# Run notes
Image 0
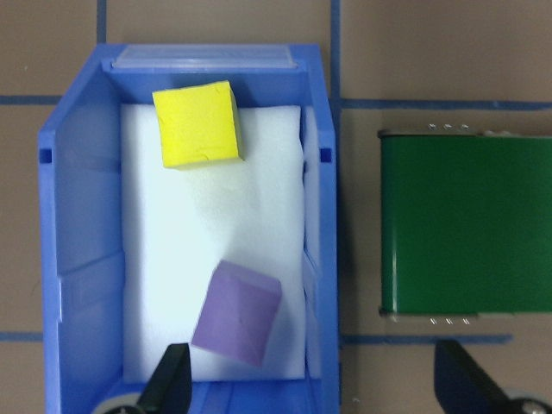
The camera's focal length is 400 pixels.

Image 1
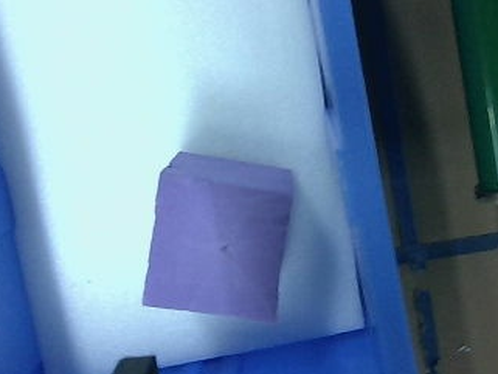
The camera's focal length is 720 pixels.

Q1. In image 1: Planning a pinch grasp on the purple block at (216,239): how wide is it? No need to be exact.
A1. Roughly 6 centimeters

